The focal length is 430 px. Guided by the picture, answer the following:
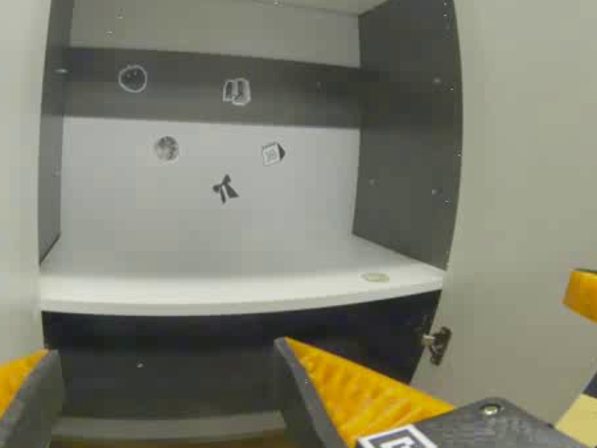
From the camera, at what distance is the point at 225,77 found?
0.595 meters

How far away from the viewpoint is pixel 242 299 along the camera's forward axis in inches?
15.91

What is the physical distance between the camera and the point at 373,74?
2.127 feet

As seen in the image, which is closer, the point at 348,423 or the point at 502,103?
the point at 348,423

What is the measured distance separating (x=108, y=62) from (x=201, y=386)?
550mm

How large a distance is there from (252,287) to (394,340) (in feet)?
0.947

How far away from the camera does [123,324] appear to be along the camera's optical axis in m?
0.633

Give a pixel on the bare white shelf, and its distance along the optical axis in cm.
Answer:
(237, 280), 45.3 cm

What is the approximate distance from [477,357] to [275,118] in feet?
1.607

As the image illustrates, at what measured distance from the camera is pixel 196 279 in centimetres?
44.1

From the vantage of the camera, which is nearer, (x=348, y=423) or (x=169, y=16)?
(x=348, y=423)

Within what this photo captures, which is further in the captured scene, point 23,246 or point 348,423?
point 23,246

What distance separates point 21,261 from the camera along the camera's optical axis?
0.274 metres

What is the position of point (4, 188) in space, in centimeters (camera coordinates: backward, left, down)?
(-22.4, 18.8, -1.9)

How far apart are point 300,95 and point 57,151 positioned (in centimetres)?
38.6

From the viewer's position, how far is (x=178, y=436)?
0.451 meters

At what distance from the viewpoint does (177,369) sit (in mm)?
563

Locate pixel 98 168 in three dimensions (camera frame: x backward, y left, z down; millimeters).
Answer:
(-557, 289, -87)
